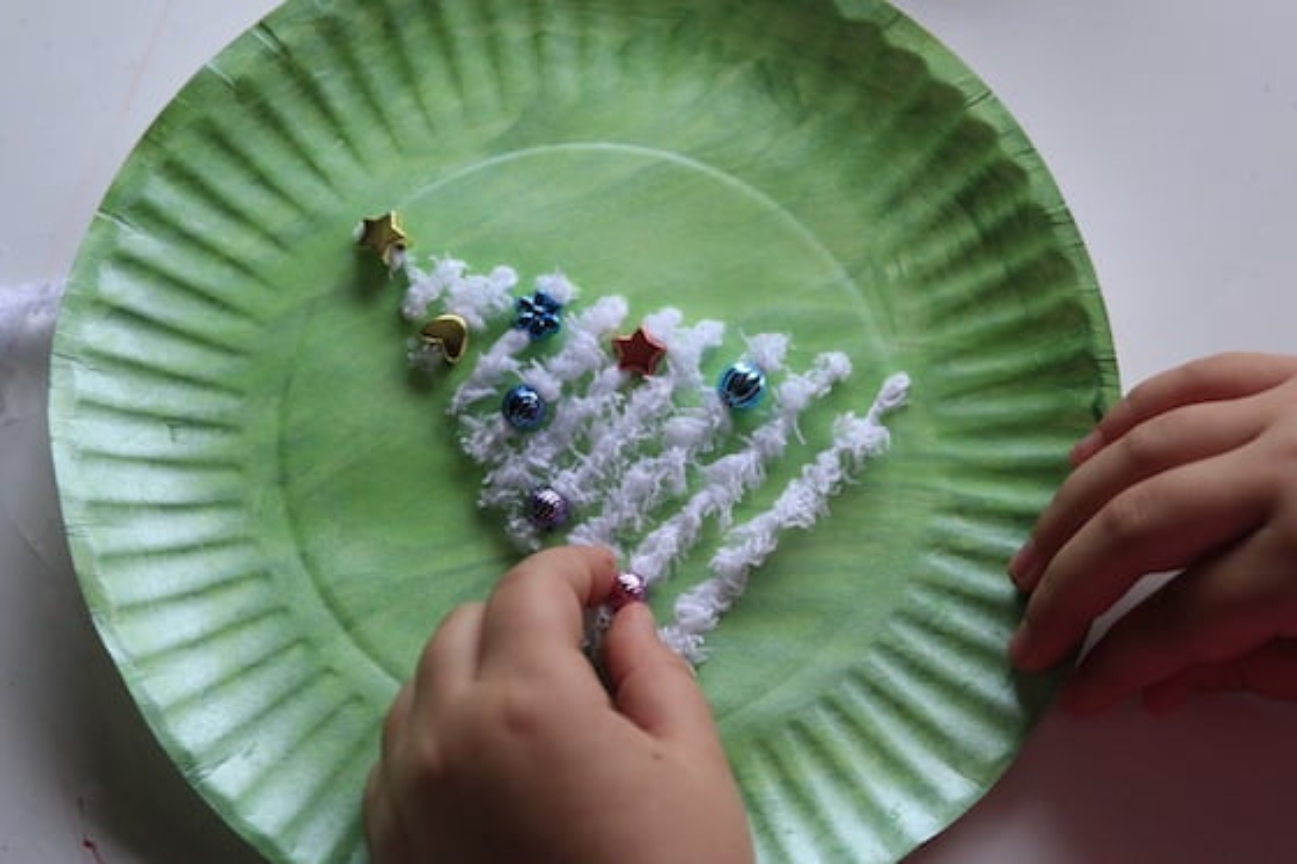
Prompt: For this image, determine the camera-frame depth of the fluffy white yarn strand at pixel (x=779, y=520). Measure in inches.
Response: Close to 18 inches.

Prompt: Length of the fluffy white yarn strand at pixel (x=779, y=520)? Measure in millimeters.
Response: It's about 77 millimeters long.

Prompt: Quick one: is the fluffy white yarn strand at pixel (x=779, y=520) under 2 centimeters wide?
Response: Yes

